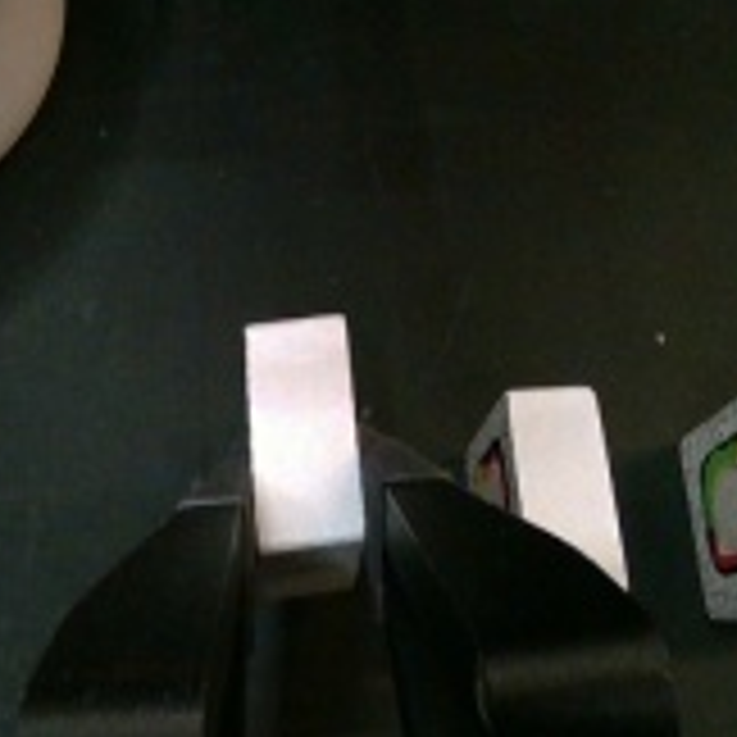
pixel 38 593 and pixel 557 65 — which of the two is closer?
pixel 38 593

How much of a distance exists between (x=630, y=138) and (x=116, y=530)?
7.45 inches

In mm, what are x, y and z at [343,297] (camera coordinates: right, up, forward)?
(-8, 16, 217)

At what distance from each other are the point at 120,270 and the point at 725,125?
0.204 m

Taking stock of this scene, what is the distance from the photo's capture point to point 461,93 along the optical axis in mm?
244

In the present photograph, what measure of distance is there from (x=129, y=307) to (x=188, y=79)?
6.5 cm

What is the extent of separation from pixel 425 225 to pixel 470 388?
4.3 centimetres

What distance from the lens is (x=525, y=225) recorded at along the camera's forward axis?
232 millimetres

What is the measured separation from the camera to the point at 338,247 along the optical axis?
0.221 meters

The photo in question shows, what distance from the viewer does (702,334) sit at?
0.229 m

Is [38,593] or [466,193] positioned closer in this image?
[38,593]

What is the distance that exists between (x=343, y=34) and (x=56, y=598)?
0.164 m

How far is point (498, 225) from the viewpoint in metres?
0.231

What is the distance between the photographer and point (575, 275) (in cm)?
22.9

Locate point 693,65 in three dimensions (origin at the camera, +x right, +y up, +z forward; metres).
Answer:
(0.113, 0.079, 0.260)

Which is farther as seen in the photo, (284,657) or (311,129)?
(311,129)

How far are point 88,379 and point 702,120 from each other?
211 millimetres

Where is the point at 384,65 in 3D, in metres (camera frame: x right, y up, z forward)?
(0.005, 0.077, 0.243)

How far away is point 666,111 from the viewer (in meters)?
0.252

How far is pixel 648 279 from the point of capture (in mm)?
232

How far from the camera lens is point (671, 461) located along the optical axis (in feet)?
0.708
